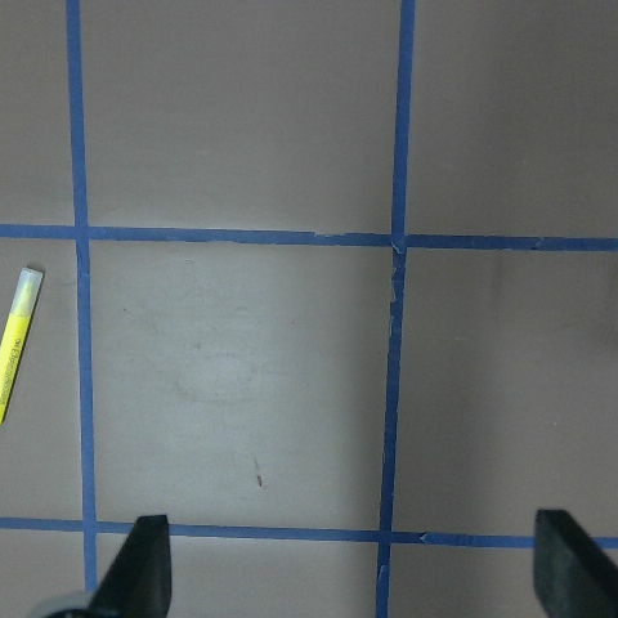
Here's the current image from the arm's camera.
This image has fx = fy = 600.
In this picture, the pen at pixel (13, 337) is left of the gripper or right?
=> Left for the pen at pixel (13, 337).
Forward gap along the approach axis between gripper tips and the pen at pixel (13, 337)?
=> Roughly 0.30 m ahead of the tips.
